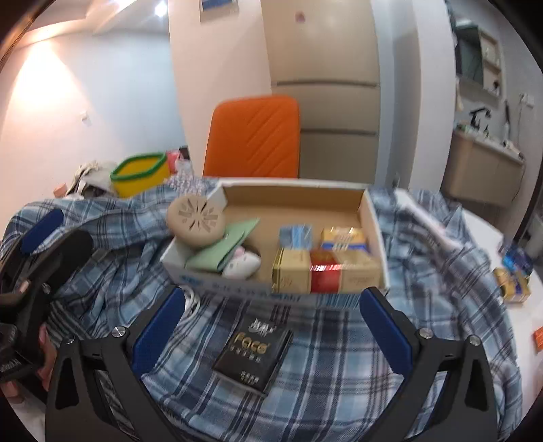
The depth of point (150,138) exceeds that of point (378,141) by 1646 mm.
As far as I can tell, point (331,143) is 936 mm from the camera.
Of point (379,295) and point (143,288), the one nearer the lens is point (379,295).
The range from the camera to point (161,143) is 2725 mm.
The depth of point (186,248) is 257 mm.
Taking depth into account, point (143,288) and point (331,143) are 980 mm apart.
